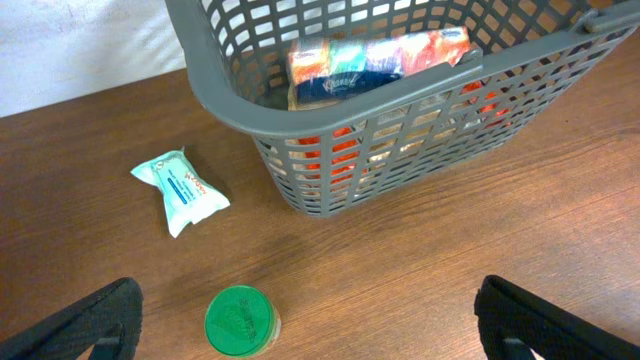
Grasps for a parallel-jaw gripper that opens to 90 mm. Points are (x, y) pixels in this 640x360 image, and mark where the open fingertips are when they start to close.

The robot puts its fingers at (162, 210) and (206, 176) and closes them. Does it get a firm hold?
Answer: Yes

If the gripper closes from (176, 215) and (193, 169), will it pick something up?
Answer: No

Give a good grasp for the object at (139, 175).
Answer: [[160, 207], [208, 175]]

